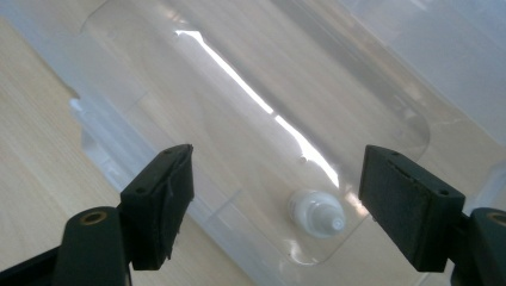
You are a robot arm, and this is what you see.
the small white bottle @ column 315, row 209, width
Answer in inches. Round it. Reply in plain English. The real-world width of the small white bottle @ column 315, row 209 is close to 2 inches.
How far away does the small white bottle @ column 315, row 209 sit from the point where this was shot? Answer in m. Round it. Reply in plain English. The small white bottle @ column 315, row 209 lies at roughly 0.22 meters from the camera.
